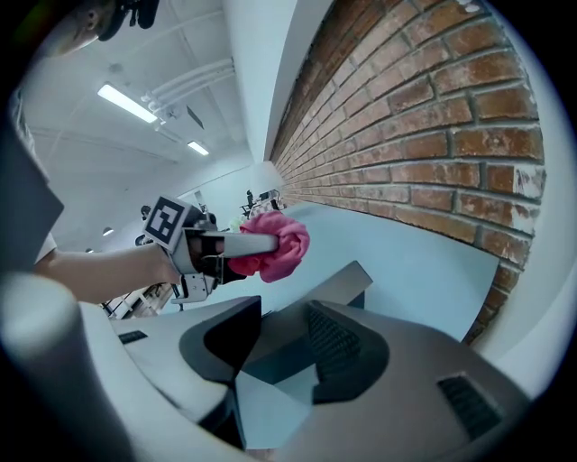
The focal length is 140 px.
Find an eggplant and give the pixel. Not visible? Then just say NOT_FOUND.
NOT_FOUND
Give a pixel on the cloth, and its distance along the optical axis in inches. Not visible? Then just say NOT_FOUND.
<289, 246>, 7.2 inches
